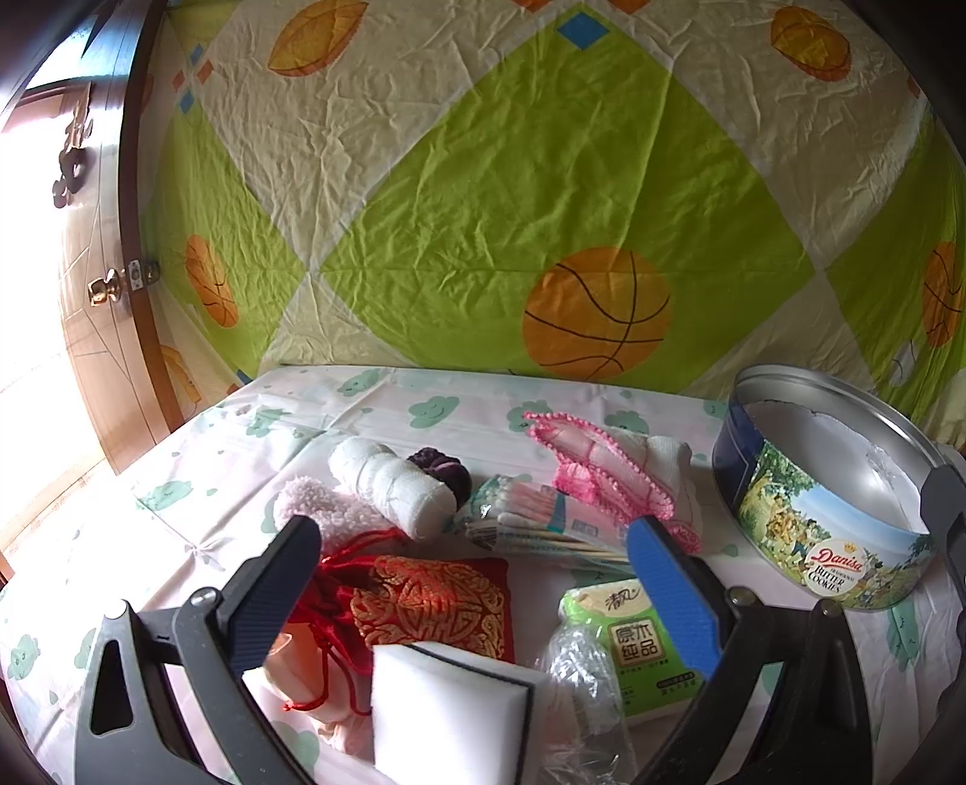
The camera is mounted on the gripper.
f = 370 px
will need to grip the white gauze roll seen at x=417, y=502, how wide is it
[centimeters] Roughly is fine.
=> 3 cm
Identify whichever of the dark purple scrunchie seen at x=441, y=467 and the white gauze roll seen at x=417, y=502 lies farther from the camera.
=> the dark purple scrunchie
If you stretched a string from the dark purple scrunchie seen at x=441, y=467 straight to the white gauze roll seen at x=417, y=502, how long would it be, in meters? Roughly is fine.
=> 0.06 m
